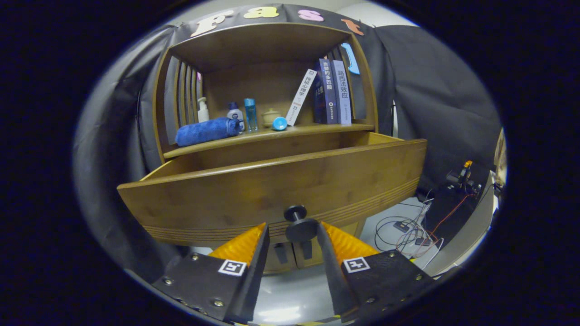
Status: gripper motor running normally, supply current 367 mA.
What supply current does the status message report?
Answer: 367 mA
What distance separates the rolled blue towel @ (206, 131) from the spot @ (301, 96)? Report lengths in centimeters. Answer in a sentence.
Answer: The direct distance between the rolled blue towel @ (206, 131) and the spot @ (301, 96) works out to 31.9 centimetres.
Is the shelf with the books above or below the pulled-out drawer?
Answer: The shelf with the books is above the pulled-out drawer.
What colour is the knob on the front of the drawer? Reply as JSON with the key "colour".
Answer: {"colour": "black"}
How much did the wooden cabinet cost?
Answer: The photo can't show what the cabinet cost, so I can't tell.
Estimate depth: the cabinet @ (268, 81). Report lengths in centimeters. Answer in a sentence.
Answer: Along the camera's viewing axis, the cabinet @ (268, 81) is 53.8 centimetres out.
